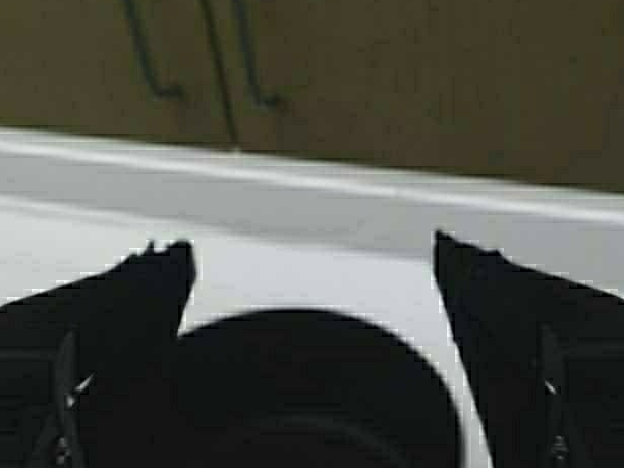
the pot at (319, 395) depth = 59.4 cm.
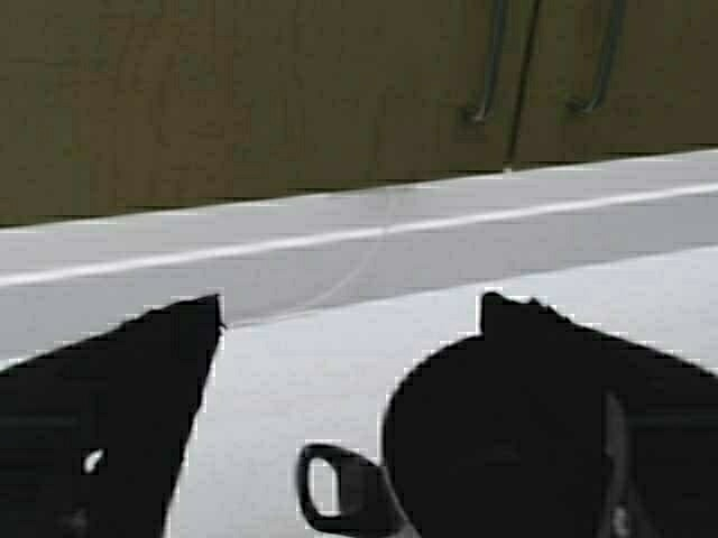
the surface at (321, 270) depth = 80.6 cm.
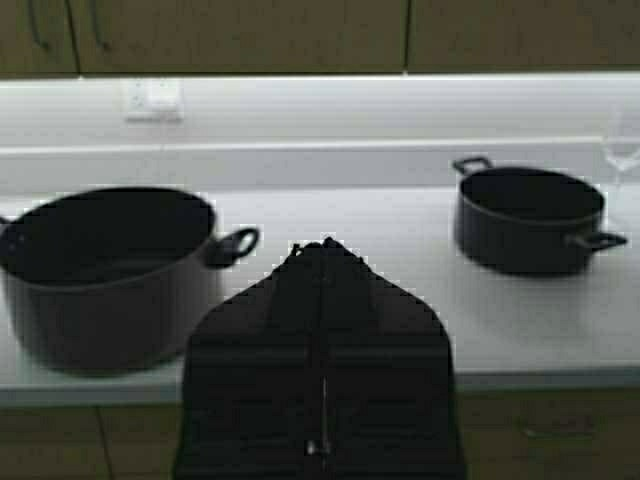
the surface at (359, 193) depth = 114.1 cm.
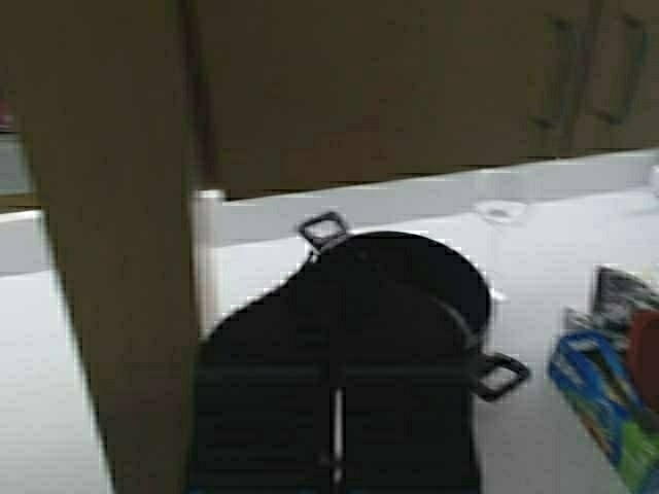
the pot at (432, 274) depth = 83.9 cm.
